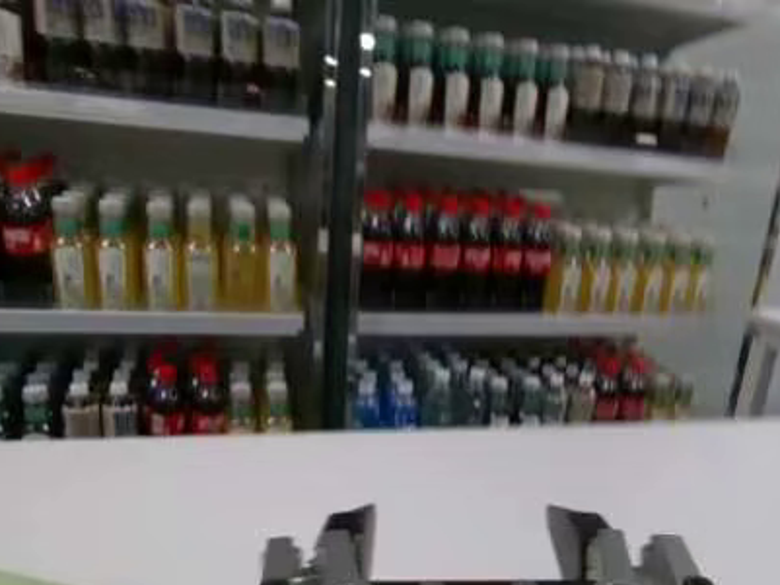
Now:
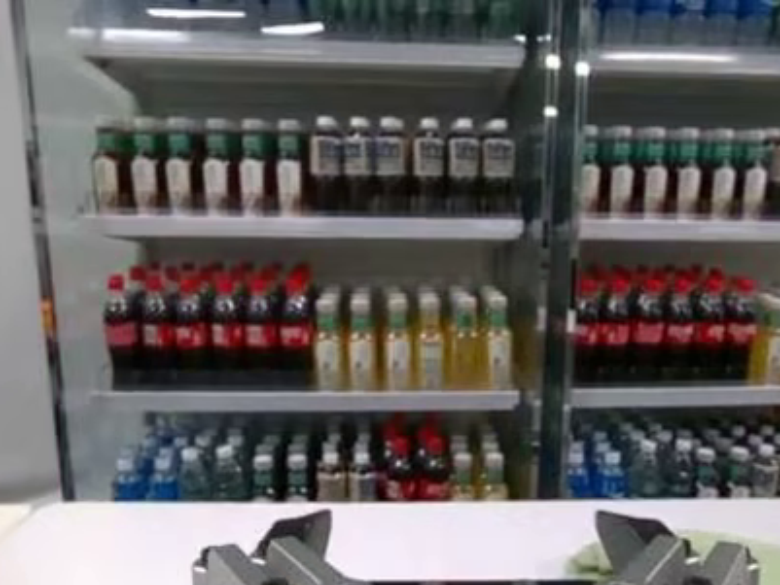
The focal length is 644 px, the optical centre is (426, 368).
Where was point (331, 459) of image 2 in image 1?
[80, 390]
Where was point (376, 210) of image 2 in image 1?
[127, 90]
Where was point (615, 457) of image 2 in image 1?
[408, 388]
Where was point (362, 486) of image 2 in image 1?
[119, 421]
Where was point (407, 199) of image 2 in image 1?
[167, 80]
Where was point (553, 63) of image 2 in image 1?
out of view
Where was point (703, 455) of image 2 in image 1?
[496, 385]
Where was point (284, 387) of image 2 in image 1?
[12, 303]
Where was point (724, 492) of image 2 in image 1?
[515, 421]
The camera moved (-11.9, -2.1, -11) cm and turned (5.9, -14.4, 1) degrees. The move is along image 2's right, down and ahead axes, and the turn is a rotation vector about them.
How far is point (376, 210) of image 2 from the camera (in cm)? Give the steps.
Same point in image 1: (127, 90)
Lens distortion: small
With the camera's turn undone = (127, 90) rotated by (-5.9, 14.4, -1) degrees = (310, 187)
Shift in x = 310 - 376 = -66 px
Pixels from centre = 310 - 426 = -116 px
Depth = (focal length * move right - pixels from centre * move ahead) / shift = (644 * (-11.9) - (-116) * (-11)) / (-66) = (-7663.6 - 1276) / (-66) = -8939.6 / (-66) = 135.4 cm
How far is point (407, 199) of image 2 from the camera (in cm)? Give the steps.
Same point in image 1: (167, 80)
Lens distortion: small
With the camera's turn undone = (167, 80) rotated by (-5.9, 14.4, -1) degrees = (343, 175)
Shift in x = 343 - 407 = -64 px
Pixels from centre = 343 - 426 = -83 px
Depth = (focal length * move right - pixels from centre * move ahead) / shift = (644 * (-11.9) - (-83) * (-11)) / (-64) = (-7663.6 - 913) / (-64) = -8576.6 / (-64) = 134.0 cm
